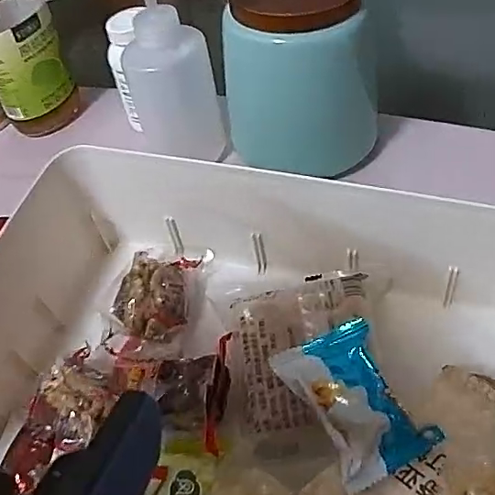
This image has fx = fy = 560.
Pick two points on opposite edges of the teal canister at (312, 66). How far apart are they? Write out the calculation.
Real span: about 9.9 cm
Endpoints: (225, 73), (374, 62)
Apparent span = sqrt((374 - 225)^2 + (73 - 62)^2) = 149 px
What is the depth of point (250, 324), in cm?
29.2
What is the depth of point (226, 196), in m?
0.314
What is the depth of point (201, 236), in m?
0.349
